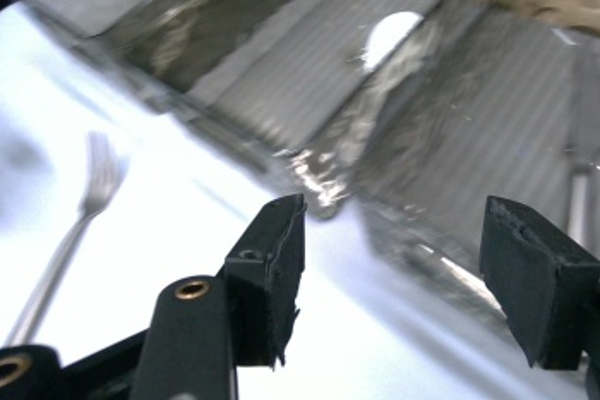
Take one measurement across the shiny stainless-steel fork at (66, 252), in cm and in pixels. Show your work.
Physical span ≈ 14.6 cm
Opposite edges: (34, 336), (110, 143)
Apparent span = √((110 − 34)² + (336 − 143)²) = 207 px
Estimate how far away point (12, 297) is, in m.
0.244
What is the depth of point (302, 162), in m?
0.179
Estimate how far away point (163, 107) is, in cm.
30.7
